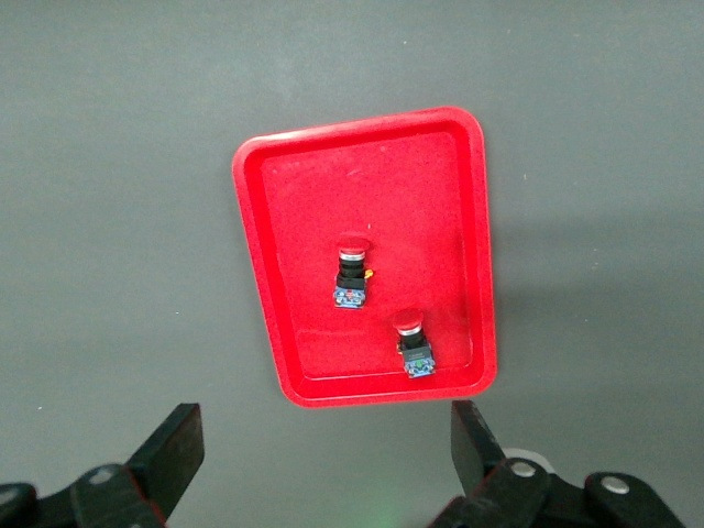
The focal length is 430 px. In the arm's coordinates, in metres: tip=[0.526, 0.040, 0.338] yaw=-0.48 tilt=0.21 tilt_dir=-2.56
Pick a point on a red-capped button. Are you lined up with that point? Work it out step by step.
Red-capped button: at (407, 319)
Going straight down, the gripper lands at: (376, 243)
Gap right in the picture ≈ 0.036 m
Gap up in the picture ≈ -0.089 m
Picture right, in the arm's axes = (cos(yaw), sin(yaw)) = (cos(-0.48), sin(-0.48)) = (0.887, -0.462)
Picture up, in the arm's axes = (-sin(yaw), cos(yaw)) = (0.462, 0.887)
Move = gap right × picture right + gap up × picture up = 0.036 × (0.887, -0.462) + (-0.089) × (0.462, 0.887) = (-0.009, -0.096) m
Target = tip + move = (0.526, 0.040) + (-0.009, -0.096) = (0.517, -0.056) m
Length of the move = √((-0.009)² + (-0.096)²) = 0.096 m
Lined up (within 0.02 m)? 0.096 ≥ 0.02, so no
